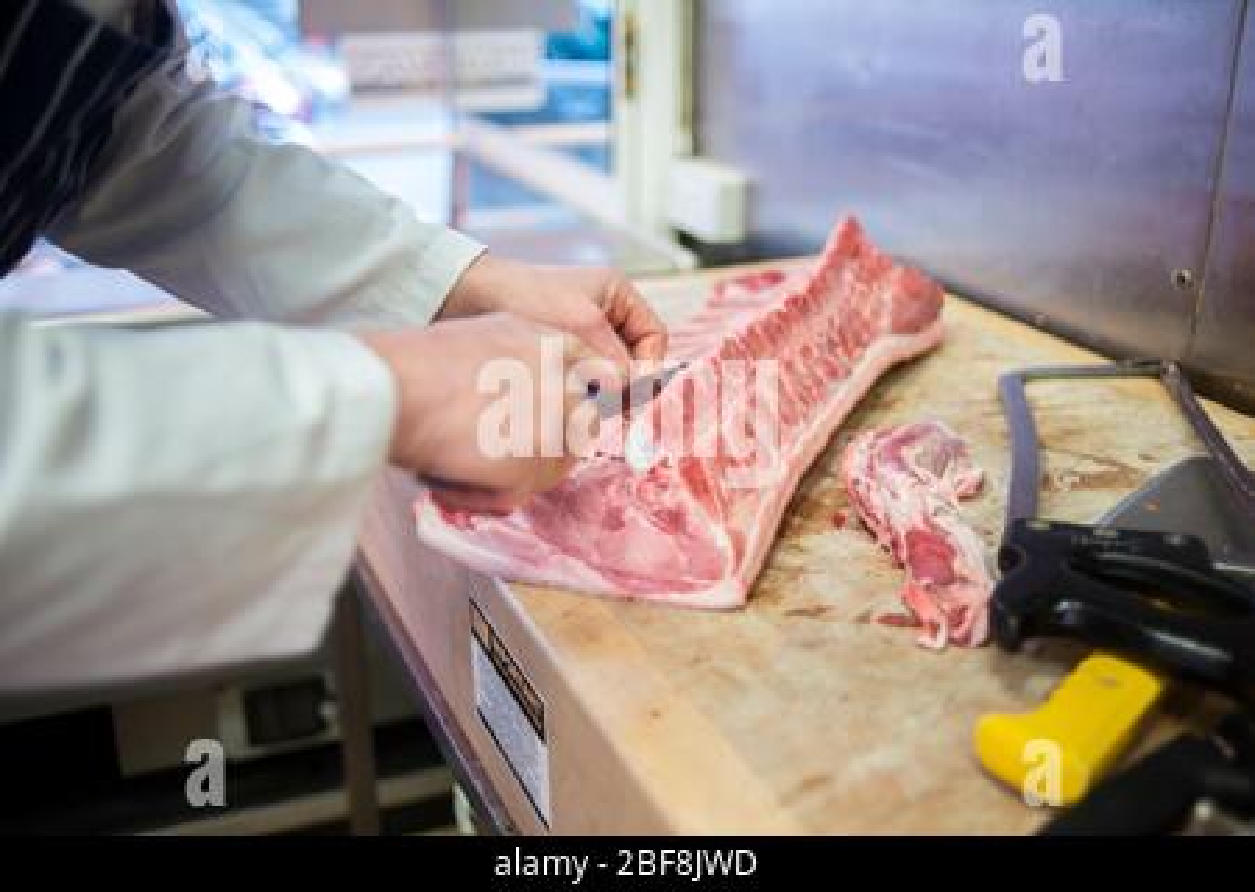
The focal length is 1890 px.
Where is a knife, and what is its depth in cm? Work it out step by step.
Position in the image: (634, 391)
Endpoints: (598, 408), (687, 366)
Span in the image = sqrt((687 - 598)^2 + (408 - 366)^2) = 98 px
Real span: about 6.4 cm
Depth = focal length * real span / span in the image = 1890 * 6.4 / 98 = 123.4 cm
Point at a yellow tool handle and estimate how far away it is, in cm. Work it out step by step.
Position in the image: (1069, 731)
Endpoints: (999, 779), (1155, 675)
Span in the image = sqrt((1155 - 999)^2 + (779 - 675)^2) = 187 px
Real span: about 9.0 cm
Depth = focal length * real span / span in the image = 1890 * 9.0 / 187 = 91.0 cm
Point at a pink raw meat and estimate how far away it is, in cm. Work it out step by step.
Position in the image: (712, 489)
Endpoints: (539, 583), (913, 271)
Span in the image = sqrt((913 - 539)^2 + (583 - 271)^2) = 487 px
Real span: about 28.7 cm
Depth = focal length * real span / span in the image = 1890 * 28.7 / 487 = 111.4 cm
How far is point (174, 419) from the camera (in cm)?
87.0
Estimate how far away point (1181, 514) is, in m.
1.111
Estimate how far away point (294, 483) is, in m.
0.894
